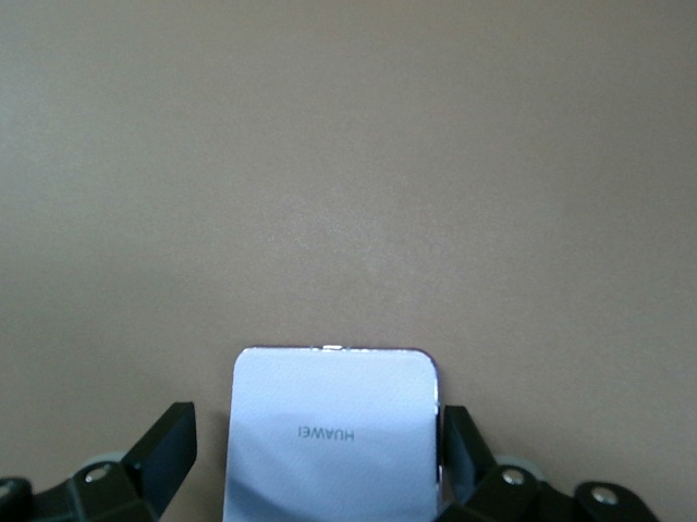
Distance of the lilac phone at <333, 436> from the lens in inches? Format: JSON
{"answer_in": 5.9}
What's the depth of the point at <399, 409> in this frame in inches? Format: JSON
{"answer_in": 5.9}
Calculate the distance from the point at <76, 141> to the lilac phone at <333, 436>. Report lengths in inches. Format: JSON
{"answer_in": 7.5}
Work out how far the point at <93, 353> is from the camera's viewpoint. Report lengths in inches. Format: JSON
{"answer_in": 7.2}
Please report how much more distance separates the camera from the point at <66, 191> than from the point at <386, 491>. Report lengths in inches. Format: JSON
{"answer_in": 2.4}
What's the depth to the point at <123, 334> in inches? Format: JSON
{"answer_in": 7.2}
